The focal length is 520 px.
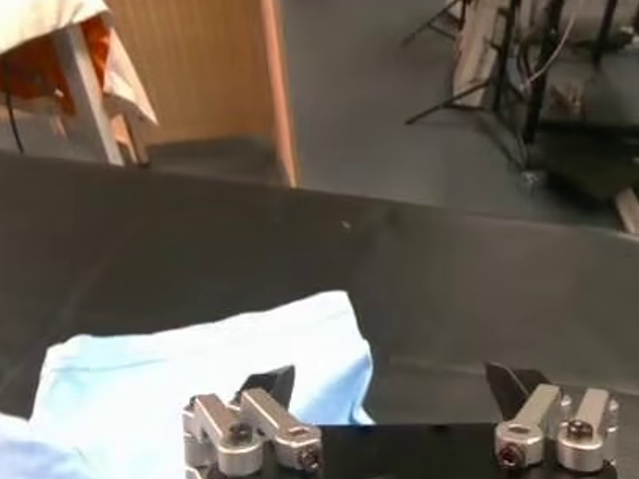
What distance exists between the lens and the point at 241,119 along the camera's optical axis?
1.92 metres

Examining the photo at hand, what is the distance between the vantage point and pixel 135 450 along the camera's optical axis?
0.834 ft

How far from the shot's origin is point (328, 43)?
307.1 centimetres

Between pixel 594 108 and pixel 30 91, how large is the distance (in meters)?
2.23

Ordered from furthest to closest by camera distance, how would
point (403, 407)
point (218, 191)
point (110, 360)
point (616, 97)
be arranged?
point (616, 97), point (218, 191), point (110, 360), point (403, 407)

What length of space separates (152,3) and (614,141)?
1.71 metres

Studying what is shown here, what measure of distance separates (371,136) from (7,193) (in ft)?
6.05

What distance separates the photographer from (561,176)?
5.809 feet

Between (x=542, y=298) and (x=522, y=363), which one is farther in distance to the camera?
(x=542, y=298)

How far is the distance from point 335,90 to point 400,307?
237.4 centimetres

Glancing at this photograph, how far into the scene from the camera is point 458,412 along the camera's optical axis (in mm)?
245

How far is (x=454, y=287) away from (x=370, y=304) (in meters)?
0.05

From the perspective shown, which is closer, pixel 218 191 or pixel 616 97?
pixel 218 191

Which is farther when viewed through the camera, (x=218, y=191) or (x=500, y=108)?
(x=500, y=108)

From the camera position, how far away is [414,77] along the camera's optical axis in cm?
262.9

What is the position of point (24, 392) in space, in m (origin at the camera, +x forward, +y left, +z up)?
(0.274, 0.149, -0.078)

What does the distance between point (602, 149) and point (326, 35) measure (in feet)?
6.19

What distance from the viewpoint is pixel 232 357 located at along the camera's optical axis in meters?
0.27

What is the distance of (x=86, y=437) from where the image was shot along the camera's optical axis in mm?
261

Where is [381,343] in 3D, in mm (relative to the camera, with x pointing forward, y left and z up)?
(281, -35, -57)

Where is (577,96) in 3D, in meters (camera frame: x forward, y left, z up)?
(2.318, -1.208, 0.672)

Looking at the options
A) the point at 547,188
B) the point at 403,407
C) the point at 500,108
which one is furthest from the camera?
the point at 500,108

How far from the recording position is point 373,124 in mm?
2248
